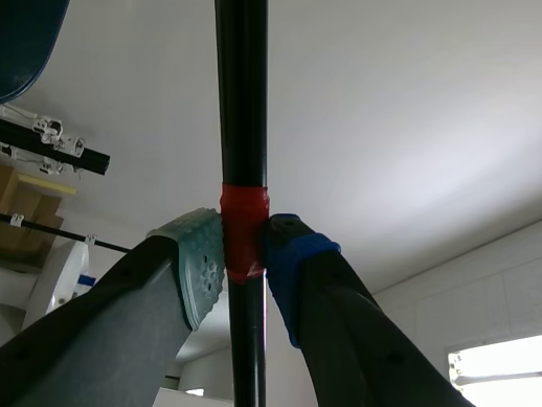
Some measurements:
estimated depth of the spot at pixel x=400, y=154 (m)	1.540
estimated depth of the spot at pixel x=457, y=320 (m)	2.006
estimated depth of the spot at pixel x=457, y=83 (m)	1.237
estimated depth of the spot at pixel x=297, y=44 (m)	1.202
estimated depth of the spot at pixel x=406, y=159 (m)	1.558
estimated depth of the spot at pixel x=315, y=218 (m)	2.021
